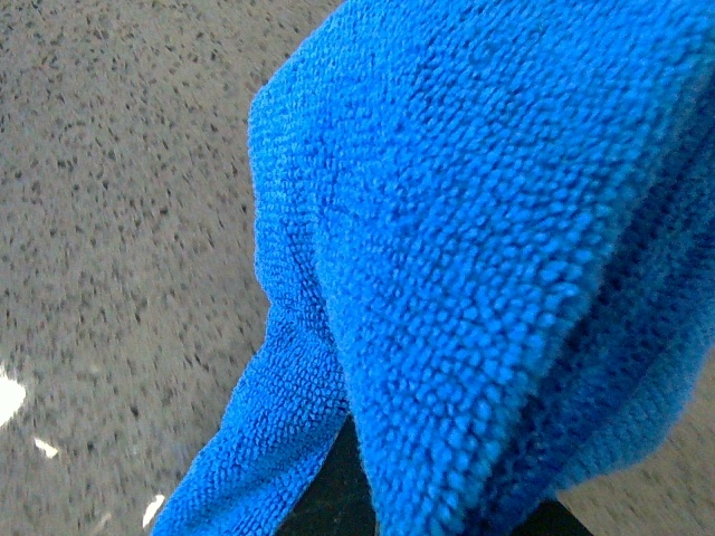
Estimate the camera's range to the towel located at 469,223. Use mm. 58 mm.
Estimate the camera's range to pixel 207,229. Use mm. 149 mm.
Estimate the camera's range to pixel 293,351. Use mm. 104 mm.
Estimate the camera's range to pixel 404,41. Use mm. 68 mm.
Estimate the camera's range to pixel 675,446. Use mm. 154 mm.
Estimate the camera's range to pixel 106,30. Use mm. 152 mm.
